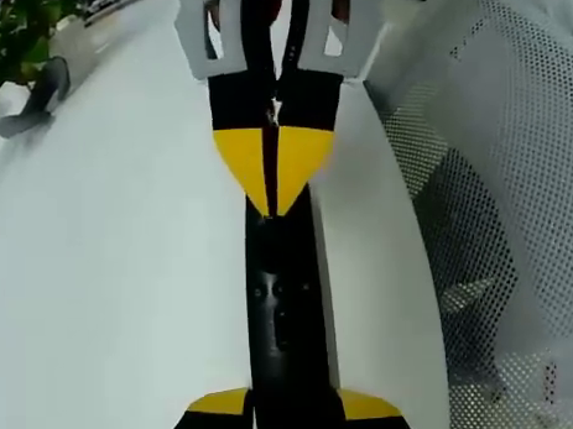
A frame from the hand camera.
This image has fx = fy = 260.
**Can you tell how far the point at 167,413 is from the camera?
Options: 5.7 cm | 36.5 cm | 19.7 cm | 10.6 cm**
10.6 cm

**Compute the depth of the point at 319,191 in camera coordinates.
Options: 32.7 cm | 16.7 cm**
16.7 cm

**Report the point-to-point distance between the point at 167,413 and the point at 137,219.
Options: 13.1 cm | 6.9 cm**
13.1 cm

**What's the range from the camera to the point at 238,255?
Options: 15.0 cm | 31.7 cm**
15.0 cm

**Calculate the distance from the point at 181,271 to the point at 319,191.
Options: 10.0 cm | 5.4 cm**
10.0 cm

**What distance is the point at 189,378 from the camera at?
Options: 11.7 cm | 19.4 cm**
11.7 cm

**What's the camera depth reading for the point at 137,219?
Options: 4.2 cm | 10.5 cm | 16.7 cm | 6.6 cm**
16.7 cm

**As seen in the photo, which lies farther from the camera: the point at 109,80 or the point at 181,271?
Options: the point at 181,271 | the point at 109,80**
the point at 109,80

